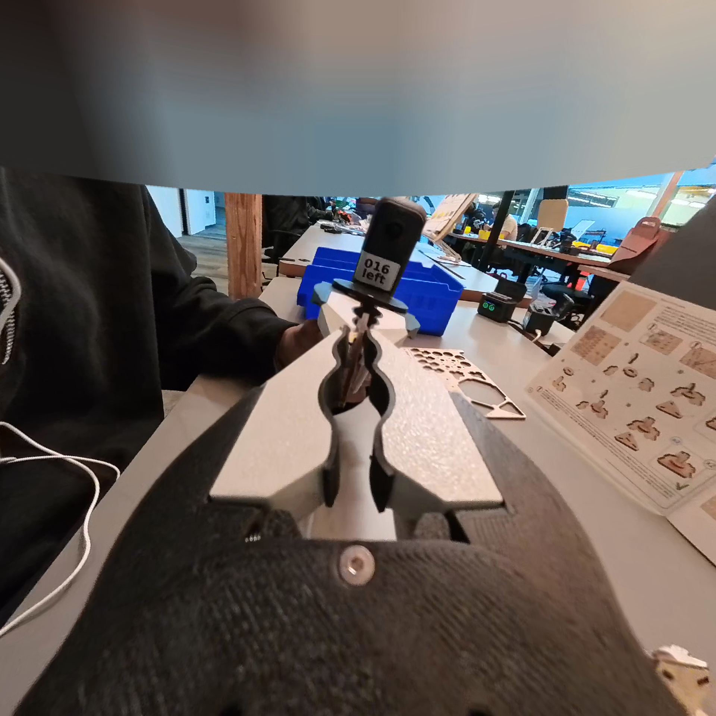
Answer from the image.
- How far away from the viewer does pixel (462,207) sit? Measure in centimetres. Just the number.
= 116
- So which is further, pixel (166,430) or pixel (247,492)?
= pixel (166,430)
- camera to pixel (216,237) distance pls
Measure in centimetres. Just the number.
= 460
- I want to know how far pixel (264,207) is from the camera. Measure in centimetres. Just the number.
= 221
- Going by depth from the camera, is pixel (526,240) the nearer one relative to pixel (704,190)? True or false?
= True
